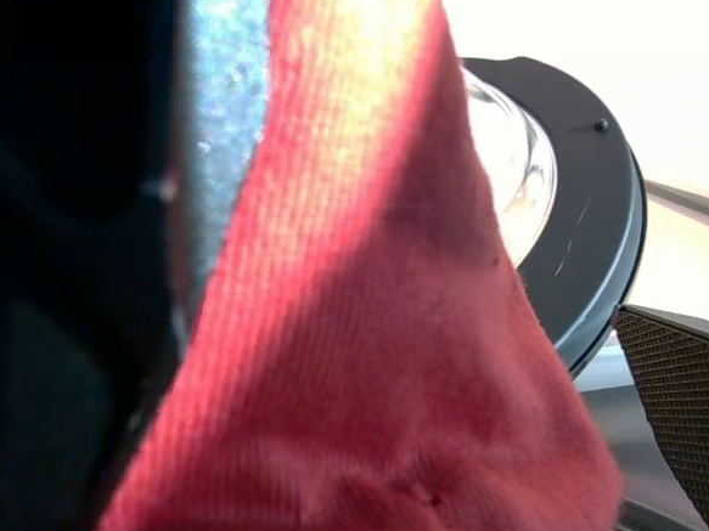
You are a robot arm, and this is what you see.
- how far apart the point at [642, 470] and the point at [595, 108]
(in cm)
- approximately 25.7 centimeters
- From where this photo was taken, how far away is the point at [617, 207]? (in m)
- approximately 0.298 meters
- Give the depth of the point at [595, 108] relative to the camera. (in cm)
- approximately 35.6 centimeters
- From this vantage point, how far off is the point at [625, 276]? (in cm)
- approximately 27.7 centimeters
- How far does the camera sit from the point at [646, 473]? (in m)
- approximately 0.232 meters
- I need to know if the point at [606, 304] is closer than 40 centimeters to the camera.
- yep
